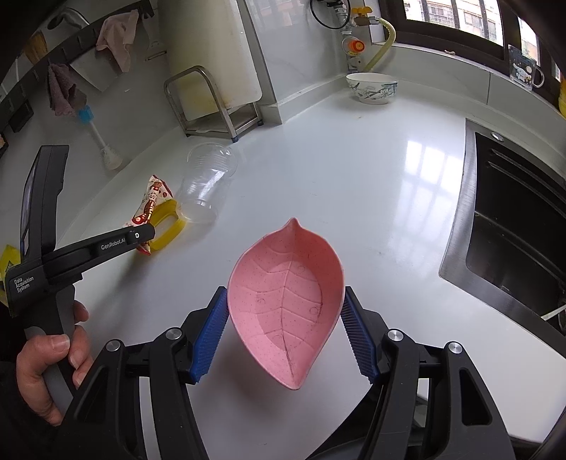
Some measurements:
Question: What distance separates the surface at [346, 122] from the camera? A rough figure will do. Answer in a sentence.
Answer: I'd say 34 cm.

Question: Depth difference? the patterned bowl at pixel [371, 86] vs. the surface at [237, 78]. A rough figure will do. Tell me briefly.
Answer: By about 7 cm.

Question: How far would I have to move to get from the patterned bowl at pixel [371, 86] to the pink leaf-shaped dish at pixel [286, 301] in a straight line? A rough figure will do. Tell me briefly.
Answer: Roughly 43 cm in a straight line.

